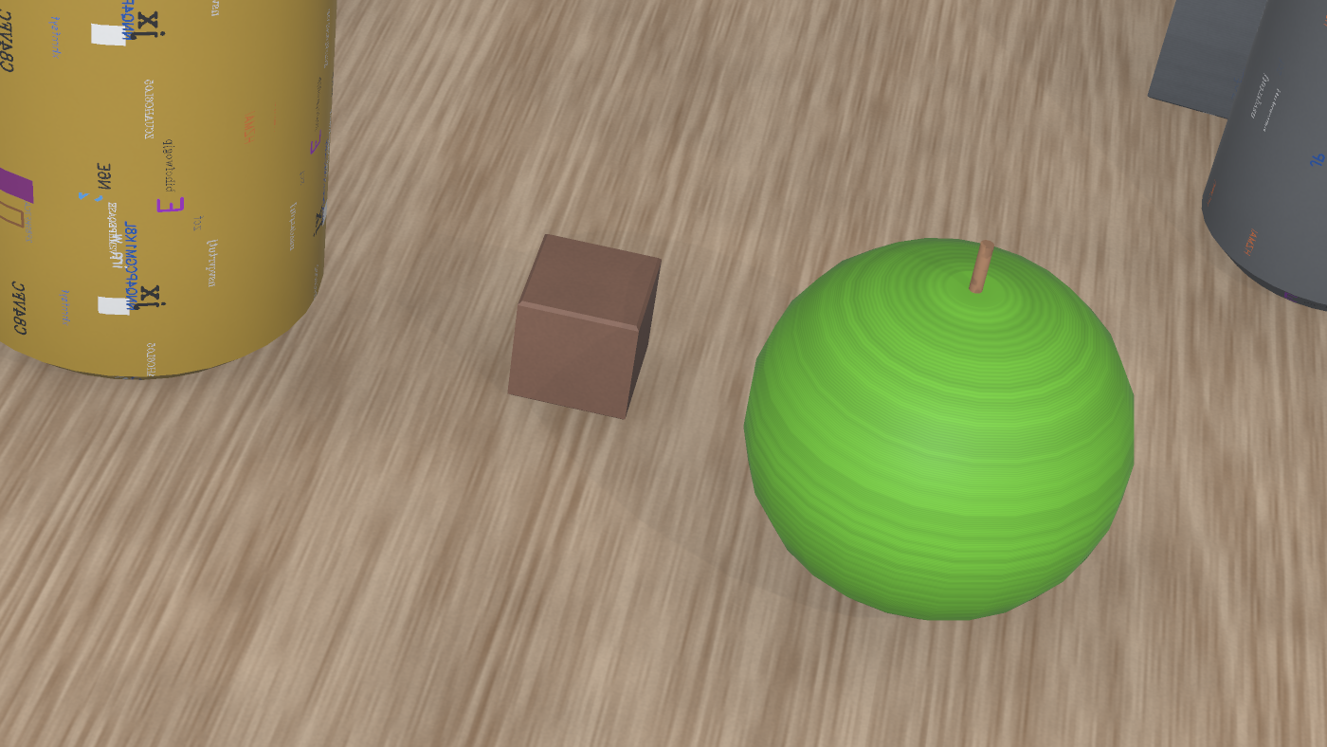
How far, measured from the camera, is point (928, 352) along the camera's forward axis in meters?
0.434

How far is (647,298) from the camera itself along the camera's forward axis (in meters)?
0.499

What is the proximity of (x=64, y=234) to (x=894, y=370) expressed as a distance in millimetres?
159

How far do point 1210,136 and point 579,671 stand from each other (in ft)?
0.826

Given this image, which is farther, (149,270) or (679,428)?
(679,428)

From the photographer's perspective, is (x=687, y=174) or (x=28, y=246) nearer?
(x=28, y=246)

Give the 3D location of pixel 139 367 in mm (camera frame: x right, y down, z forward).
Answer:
(-103, -1, 488)

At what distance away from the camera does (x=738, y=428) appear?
20.06 inches

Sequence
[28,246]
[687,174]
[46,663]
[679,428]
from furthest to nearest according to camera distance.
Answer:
[687,174] → [679,428] → [28,246] → [46,663]

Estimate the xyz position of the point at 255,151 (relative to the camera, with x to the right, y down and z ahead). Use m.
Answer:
(-0.077, -0.042, 0.467)

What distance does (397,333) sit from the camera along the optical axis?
0.519m

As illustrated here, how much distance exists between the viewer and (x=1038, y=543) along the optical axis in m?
0.439

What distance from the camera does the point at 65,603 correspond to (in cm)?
44.9

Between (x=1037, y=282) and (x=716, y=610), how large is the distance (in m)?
0.087

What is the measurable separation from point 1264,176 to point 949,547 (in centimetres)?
16.2

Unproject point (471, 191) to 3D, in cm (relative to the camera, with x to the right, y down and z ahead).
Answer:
(-4.4, -4.1, 56.1)

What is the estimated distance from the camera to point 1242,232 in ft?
1.847

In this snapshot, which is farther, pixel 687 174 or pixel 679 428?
pixel 687 174

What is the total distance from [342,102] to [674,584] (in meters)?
0.169

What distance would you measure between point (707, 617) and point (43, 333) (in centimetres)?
14.2

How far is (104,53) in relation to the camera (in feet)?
1.444

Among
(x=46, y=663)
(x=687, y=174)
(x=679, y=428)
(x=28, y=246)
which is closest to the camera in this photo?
(x=46, y=663)

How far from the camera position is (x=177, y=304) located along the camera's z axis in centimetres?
48.0
